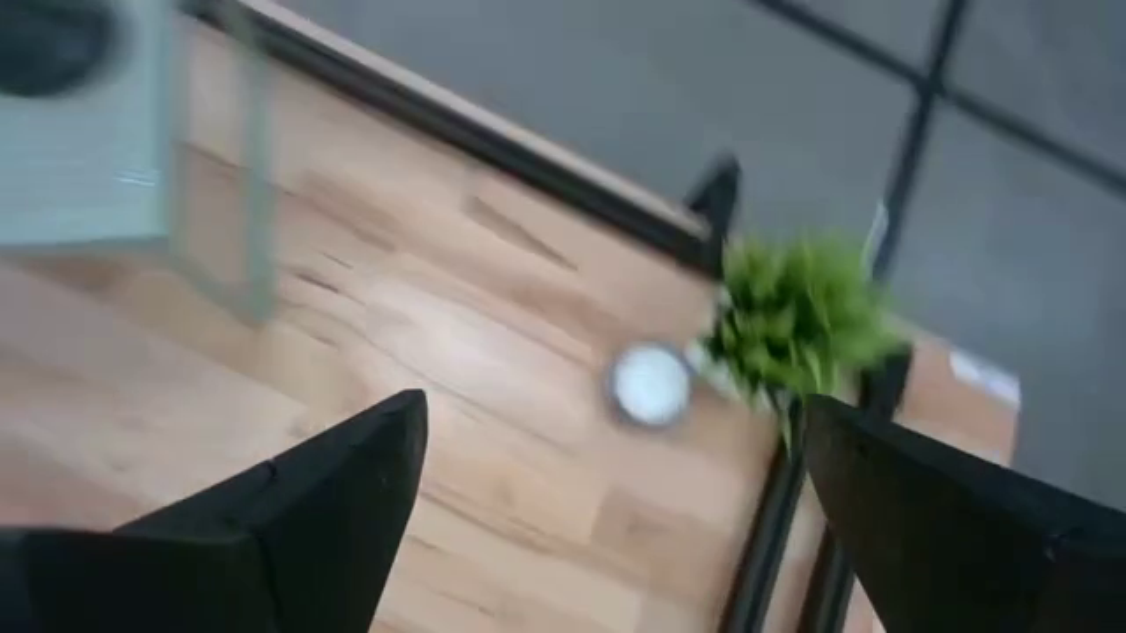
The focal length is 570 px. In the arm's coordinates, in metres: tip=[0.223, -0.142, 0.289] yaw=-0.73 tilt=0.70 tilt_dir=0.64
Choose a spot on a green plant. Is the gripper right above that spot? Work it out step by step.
Green plant: pixel (801, 317)
Spot straight below the gripper: (510, 481)
Error right in the picture ~ 0.141 m
Error up in the picture ~ 0.079 m
Picture right, in the arm's axes = (cos(yaw), sin(yaw)) = (cos(-0.73), sin(-0.73)) = (0.745, -0.667)
Picture up, in the arm's axes = (-sin(yaw), cos(yaw)) = (0.667, 0.745)
Move = error right * picture right + error up * picture up = 0.141 * (0.745, -0.667) + 0.079 * (0.667, 0.745) = (0.158, -0.035) m
Target = tip + move = (0.223, -0.142) + (0.158, -0.035) = (0.381, -0.177) m
Length of the move = sqrt(0.158**2 + (-0.035)**2) = 0.162 m
Lined up (within 0.02 m)? 0.162 >= 0.02, so no
